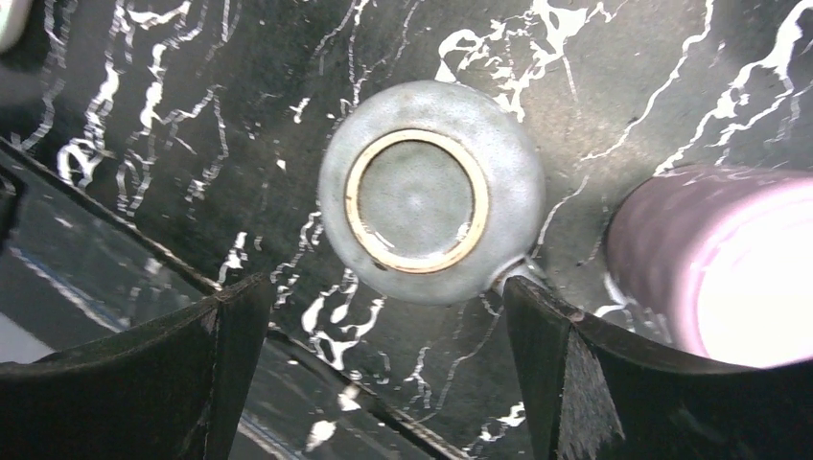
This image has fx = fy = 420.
Input: How far does the upside-down lilac mug at (708, 258) sit to either side of the jaws, in centimetres? No need to be exact. Write numbers in words.
Output: Right: eleven centimetres.
Input: How much further along its pointing direction must the tool tip go to reach the level of the grey mug at (430, 191), in centimetres? No need to be exact. Write numbers in words.
Output: Three centimetres.
Input: Compared with the jaws, is the grey mug at (430, 191) on the left or the right?
Output: Right.
